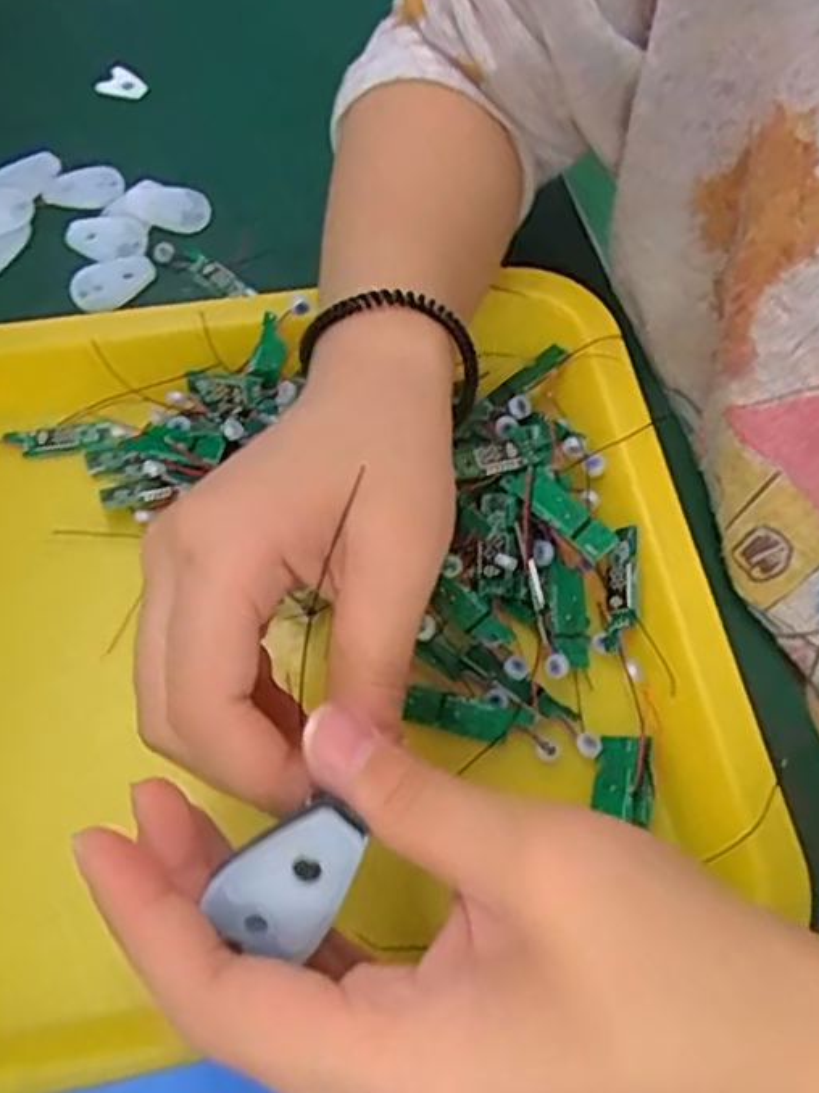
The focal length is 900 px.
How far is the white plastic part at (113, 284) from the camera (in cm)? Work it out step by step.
Edge pixels: (69, 293), (155, 276)
Physical size ≈ 3.7 cm
Size in the image = √((155 − 69)² + (293 − 276)²) = 88 px
Depth = focal length × physical size ÷ size in the image = 900 × 3.7 ÷ 88 = 37.8 cm
